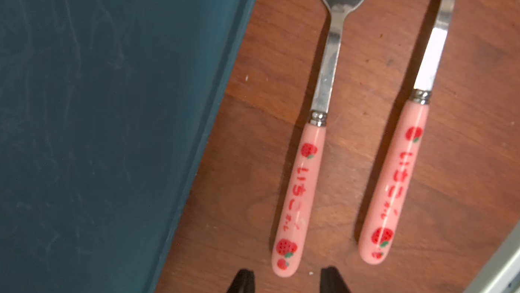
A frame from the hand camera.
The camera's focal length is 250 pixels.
> For alignment with the tray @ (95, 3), how much vertical motion in the tool frame does the gripper need?
0.086 metres up
> Is the tray positioned to the left or right of the gripper in this frame?
left
> From the camera, how far is the tray?
approximately 0.106 metres
